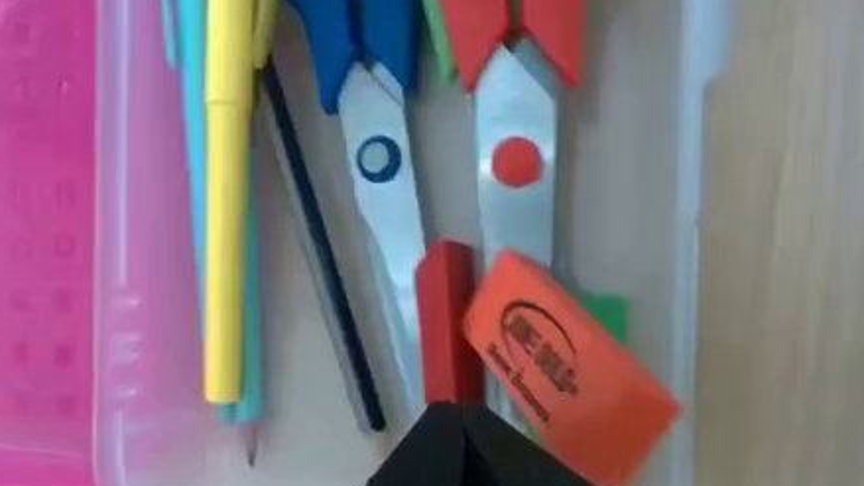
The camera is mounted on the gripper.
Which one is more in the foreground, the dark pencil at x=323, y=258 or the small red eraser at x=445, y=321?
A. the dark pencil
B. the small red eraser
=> B
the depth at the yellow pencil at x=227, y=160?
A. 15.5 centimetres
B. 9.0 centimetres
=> A
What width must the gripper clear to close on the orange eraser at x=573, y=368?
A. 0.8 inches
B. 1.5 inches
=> A
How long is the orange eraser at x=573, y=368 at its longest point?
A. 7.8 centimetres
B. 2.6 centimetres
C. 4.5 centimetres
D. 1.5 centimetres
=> C
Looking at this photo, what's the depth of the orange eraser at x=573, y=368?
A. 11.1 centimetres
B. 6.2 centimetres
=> A
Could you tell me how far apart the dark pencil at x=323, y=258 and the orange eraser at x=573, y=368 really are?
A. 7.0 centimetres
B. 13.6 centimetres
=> A
